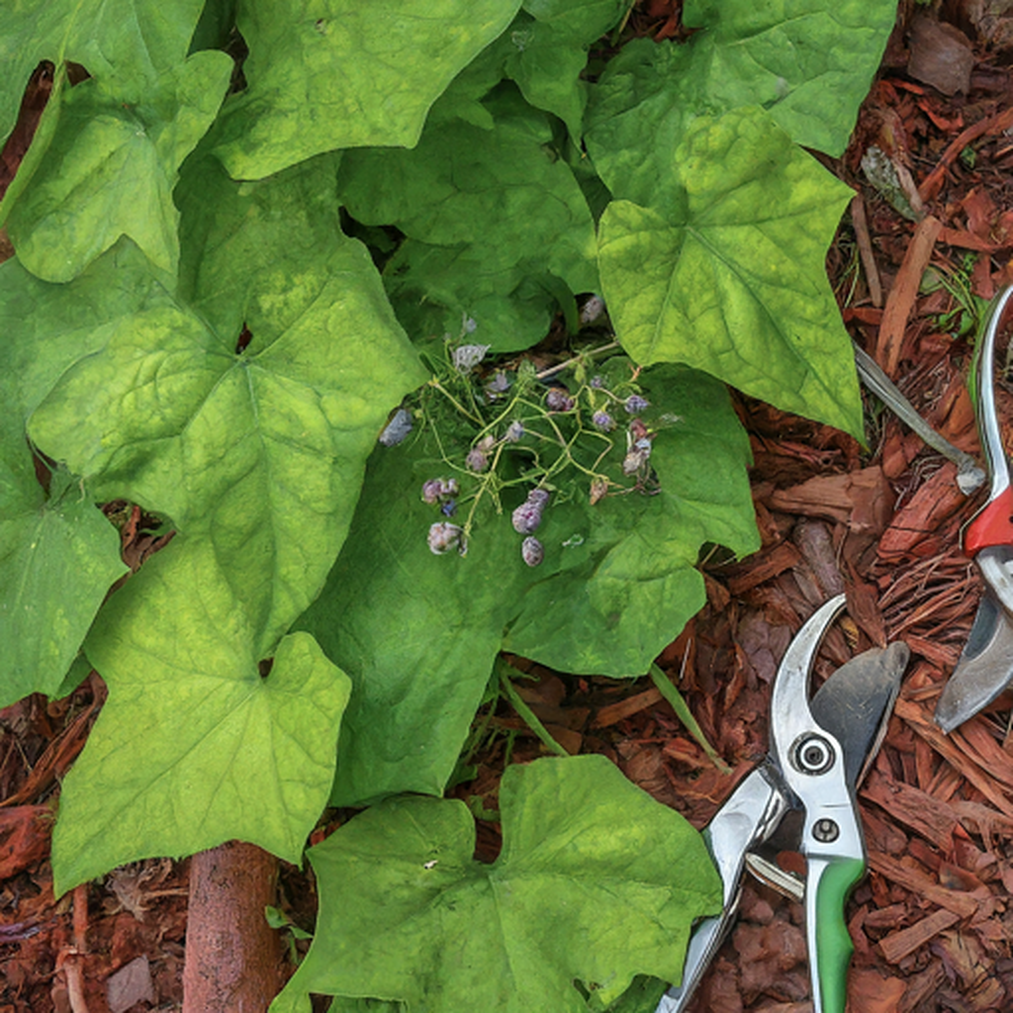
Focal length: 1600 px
Along the camera's viewing axis, the large green leaf seen at (x=246, y=402) is 20.8 inches out.
The leaf stem seen at (x=687, y=717) has a depth from the camera of 23.1 inches.
The camera sees the wood stick seen at (x=905, y=293) at a depth of 23.4 inches.
From the lens, the curved steel blade seen at (x=798, y=683) is about 22.2 inches away.
Straight-line distance, the berry cluster seen at (x=529, y=438) to the curved steel blade seen at (x=798, y=683): 5.1 inches.
From where the picture was taken, the spot at pixel (x=250, y=721) is about 21.7 inches away.
